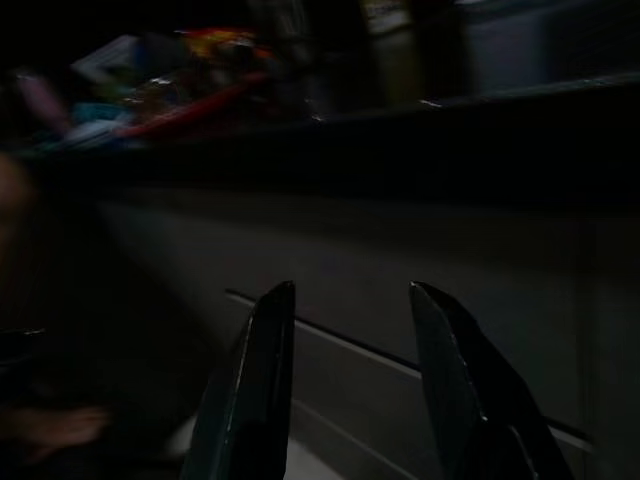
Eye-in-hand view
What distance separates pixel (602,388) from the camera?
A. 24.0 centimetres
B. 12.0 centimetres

A

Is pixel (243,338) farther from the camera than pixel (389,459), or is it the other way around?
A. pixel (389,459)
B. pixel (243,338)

A

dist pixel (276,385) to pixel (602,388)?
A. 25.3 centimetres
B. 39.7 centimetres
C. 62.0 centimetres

A

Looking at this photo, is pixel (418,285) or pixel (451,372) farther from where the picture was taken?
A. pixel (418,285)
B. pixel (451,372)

A

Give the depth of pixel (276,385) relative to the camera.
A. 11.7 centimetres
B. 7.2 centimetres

B

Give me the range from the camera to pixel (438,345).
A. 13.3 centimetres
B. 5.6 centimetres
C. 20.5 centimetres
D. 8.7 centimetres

D

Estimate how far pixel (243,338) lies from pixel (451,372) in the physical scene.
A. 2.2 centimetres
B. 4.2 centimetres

B

